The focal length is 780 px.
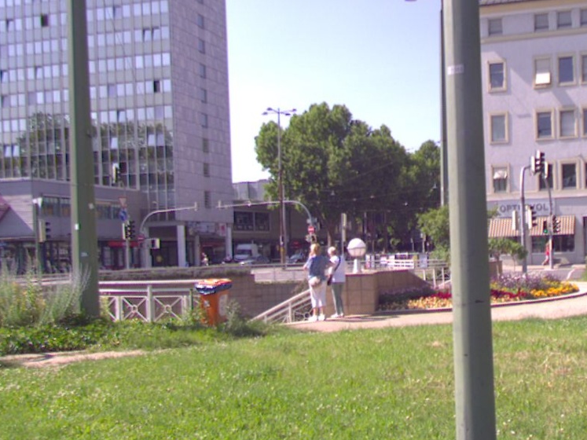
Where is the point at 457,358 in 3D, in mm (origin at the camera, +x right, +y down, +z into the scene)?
(1517, 1242, 7054)

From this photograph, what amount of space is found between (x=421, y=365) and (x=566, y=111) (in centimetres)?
5076

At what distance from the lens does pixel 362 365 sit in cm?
692

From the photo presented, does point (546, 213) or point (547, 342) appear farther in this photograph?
point (546, 213)

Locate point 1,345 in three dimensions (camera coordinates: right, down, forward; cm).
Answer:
(-413, 178, 1209)

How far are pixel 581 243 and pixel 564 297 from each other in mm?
35719

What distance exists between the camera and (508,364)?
620 cm

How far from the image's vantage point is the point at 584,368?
5730 millimetres

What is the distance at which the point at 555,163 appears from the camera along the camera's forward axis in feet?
175

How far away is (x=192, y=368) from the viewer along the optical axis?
8346 mm

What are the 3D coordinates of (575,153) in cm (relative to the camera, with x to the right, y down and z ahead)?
(1977, -460, 5290)

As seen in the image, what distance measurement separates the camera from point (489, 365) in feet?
20.3

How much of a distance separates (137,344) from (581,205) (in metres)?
45.9

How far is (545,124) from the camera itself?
178 feet

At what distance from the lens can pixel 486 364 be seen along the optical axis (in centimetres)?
634

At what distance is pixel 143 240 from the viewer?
8015cm

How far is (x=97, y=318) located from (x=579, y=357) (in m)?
9.87

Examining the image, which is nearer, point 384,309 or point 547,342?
point 547,342

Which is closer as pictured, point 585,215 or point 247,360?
point 247,360

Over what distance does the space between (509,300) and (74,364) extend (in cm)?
1145

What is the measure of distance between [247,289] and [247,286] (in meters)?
0.12

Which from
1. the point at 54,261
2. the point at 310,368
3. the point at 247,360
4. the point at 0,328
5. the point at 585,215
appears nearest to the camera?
the point at 310,368

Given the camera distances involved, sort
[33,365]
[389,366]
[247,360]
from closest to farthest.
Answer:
1. [389,366]
2. [247,360]
3. [33,365]
